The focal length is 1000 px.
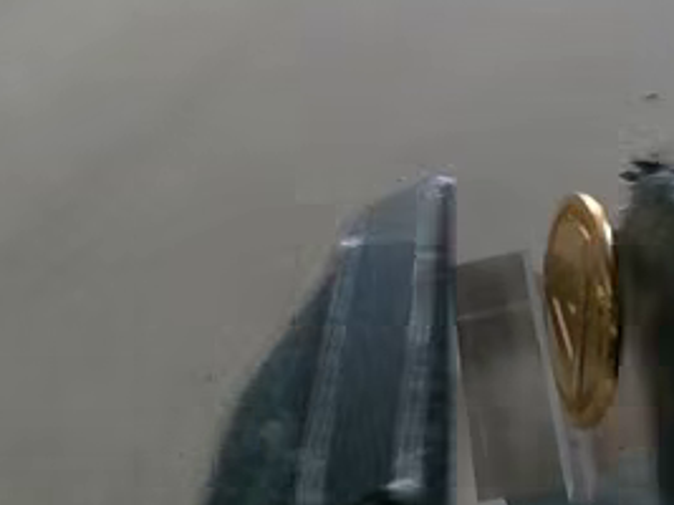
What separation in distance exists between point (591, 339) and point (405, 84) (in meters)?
0.095

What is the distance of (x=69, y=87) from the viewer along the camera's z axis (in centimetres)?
21.0

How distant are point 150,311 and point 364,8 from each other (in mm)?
74

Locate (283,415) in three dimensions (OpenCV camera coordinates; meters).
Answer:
(-0.003, 0.011, 0.069)

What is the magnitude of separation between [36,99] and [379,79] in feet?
0.248

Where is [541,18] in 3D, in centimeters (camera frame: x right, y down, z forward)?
(3.8, -4.3, 17.9)

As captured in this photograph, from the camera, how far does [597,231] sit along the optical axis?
0.306 ft

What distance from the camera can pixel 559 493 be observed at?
0.099 metres

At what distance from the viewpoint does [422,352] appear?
7.1 centimetres

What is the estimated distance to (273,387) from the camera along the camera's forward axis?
0.237 feet

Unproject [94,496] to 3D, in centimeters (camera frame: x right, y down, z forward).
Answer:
(-3.4, 3.4, 14.9)

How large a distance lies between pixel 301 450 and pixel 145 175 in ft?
0.419

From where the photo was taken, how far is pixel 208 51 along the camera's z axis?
203 mm

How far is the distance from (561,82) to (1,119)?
0.116 metres

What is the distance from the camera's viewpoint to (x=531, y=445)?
0.324ft

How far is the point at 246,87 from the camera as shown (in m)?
0.193

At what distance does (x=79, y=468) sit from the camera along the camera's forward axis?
0.502 ft
